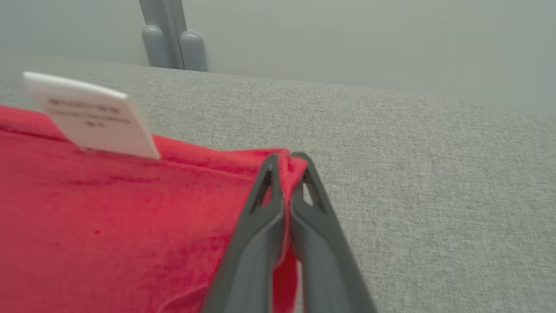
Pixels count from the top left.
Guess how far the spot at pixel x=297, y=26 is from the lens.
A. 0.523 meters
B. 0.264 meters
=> A
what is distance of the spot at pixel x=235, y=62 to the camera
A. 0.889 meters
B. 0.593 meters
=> B
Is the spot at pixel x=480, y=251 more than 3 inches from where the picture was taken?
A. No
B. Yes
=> B
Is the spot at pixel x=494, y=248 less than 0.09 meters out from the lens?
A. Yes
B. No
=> B
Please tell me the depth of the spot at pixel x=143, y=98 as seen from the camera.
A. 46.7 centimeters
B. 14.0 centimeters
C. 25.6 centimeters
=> C
